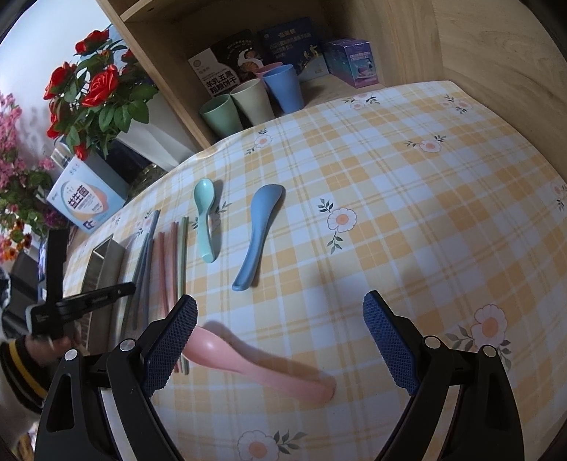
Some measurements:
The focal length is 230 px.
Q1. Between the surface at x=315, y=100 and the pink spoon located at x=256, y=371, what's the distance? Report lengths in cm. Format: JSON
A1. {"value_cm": 52.8}

